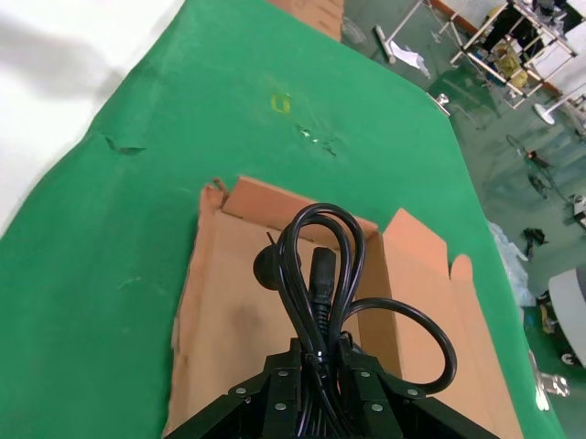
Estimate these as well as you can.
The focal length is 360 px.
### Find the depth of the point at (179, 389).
approximately 243mm

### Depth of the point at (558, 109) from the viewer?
approximately 5001mm

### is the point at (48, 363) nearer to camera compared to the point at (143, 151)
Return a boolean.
true

